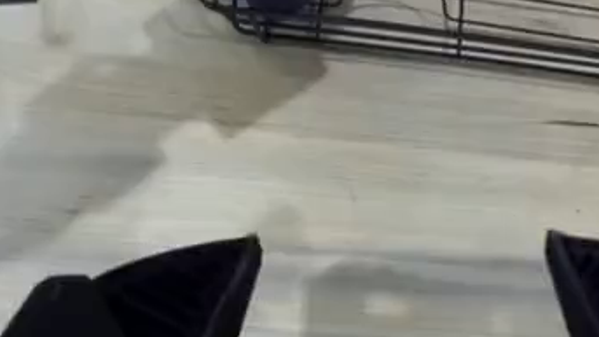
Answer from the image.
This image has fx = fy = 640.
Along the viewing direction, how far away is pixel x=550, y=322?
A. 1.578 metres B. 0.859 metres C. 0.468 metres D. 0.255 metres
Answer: C
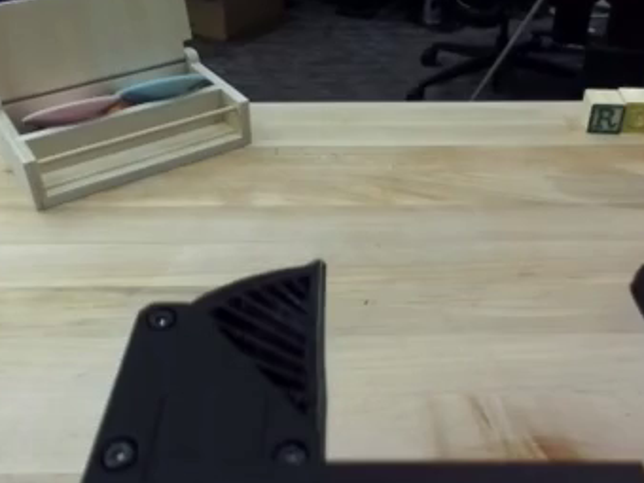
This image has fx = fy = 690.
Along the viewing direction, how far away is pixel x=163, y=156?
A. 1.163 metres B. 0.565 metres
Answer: B
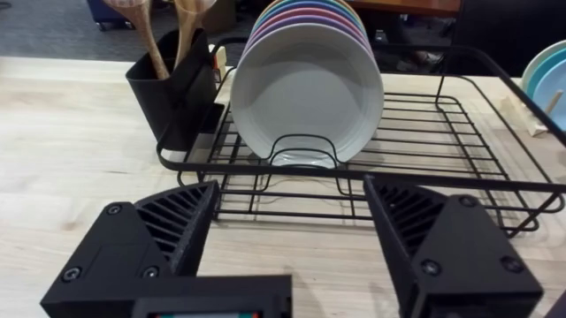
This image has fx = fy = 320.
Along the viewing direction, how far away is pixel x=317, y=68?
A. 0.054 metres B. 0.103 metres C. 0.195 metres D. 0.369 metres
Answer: D
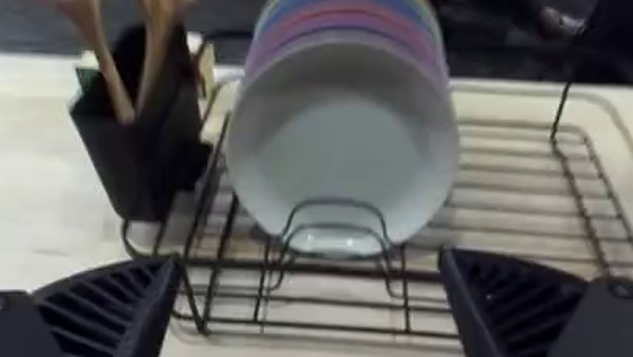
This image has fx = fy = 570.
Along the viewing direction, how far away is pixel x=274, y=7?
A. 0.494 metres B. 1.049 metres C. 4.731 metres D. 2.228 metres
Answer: A
